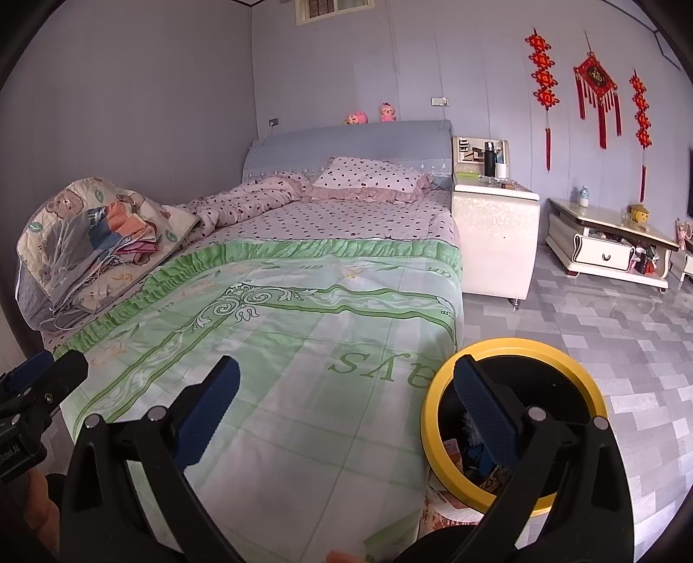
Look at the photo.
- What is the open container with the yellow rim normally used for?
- Holding rubbish
- Quick one: depth of the bed at (x=303, y=243)?
- 98.9 cm
- What's the camera's distance to the dotted pillow at (x=368, y=173)?
- 172.2 cm
- between the white nightstand at (x=494, y=234) and the yellow-rimmed trash bin at (x=438, y=416) which is further from camera
- the white nightstand
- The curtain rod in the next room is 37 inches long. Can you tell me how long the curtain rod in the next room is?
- The curtain rod in the next room is 37 inches long.
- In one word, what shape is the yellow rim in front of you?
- Round
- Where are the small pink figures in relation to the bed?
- They are on top of the bed's headboard.
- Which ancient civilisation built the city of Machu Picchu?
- The Inca
